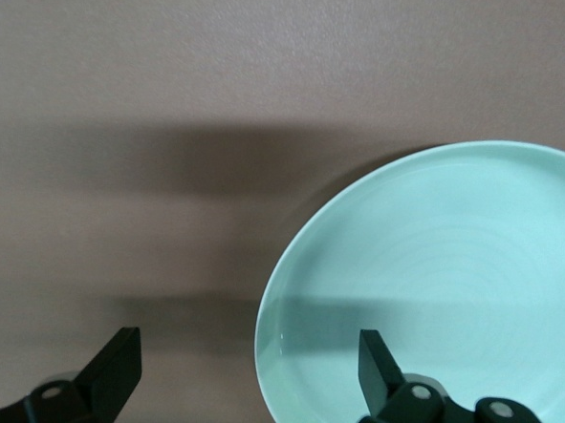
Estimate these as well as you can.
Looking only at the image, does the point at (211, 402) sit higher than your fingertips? No.
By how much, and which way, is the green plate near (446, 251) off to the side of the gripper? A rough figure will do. It comes to 9 cm right.
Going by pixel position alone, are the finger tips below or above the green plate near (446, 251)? The finger tips appear below the green plate near (446, 251) in the picture.
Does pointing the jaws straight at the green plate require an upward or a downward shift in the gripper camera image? Direction: up.
